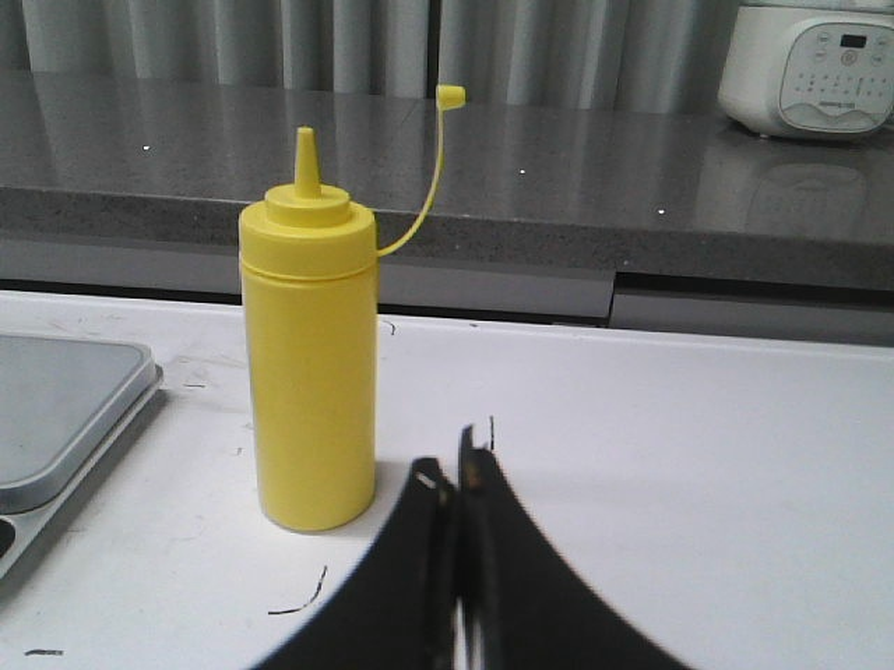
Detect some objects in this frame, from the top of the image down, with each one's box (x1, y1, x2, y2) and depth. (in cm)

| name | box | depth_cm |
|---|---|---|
| white rice cooker | [718, 0, 894, 140] | 84.4 |
| yellow squeeze bottle | [239, 87, 465, 530] | 29.4 |
| gray metal tray | [0, 335, 161, 578] | 39.1 |

